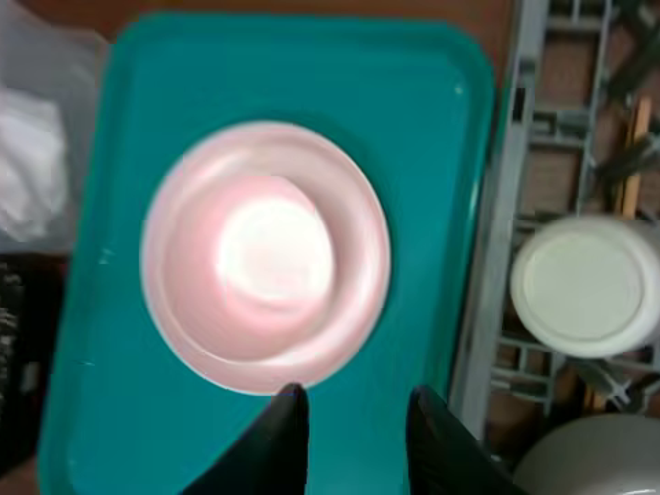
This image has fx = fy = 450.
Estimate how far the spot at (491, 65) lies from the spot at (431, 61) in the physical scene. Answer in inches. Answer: roughly 1.7 in
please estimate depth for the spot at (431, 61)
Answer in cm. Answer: roughly 29.6 cm
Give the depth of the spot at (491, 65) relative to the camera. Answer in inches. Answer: roughly 10.7 in
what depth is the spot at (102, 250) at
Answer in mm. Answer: roughly 375 mm
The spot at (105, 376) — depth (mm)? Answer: roughly 371 mm
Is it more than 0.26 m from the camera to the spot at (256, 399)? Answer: yes
